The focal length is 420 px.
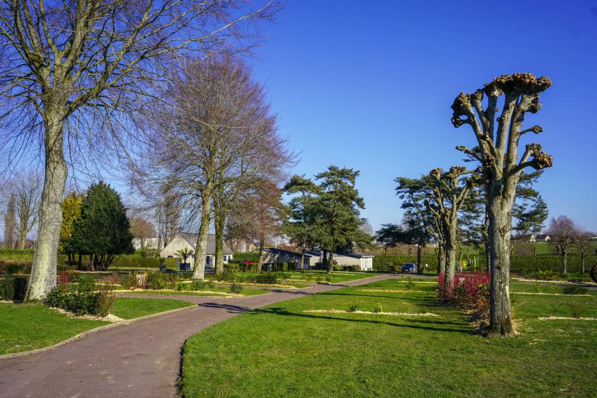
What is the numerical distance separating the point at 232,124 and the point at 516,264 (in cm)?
4860

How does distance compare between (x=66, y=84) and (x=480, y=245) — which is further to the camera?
(x=480, y=245)

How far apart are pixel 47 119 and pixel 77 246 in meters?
31.1

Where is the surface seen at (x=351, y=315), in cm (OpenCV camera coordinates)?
(176, 386, 1402)

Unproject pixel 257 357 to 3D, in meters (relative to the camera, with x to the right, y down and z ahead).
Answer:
(-0.77, 2.97, 7.94)

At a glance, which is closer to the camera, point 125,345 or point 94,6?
point 125,345

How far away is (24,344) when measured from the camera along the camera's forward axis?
848cm

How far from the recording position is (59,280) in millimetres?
23750

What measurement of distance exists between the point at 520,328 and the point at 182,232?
21.0 meters

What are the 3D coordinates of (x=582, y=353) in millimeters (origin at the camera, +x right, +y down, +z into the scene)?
(5441, 2949, 8102)

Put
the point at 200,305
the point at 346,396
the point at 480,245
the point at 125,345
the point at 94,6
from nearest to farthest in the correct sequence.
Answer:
the point at 346,396 → the point at 125,345 → the point at 94,6 → the point at 200,305 → the point at 480,245

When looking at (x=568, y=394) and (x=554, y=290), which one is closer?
(x=568, y=394)

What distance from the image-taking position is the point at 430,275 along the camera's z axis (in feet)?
176

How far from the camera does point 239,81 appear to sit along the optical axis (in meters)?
27.4

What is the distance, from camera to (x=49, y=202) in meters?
13.5

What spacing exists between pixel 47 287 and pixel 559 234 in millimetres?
52374

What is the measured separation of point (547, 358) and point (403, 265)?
57.4 meters

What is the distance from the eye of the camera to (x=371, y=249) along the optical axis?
56.1m

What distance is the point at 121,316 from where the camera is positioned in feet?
40.8

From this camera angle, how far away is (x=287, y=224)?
155 feet

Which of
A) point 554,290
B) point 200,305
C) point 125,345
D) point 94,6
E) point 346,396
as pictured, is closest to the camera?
point 346,396

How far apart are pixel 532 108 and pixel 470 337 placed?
6313 mm

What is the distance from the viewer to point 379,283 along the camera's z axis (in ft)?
109
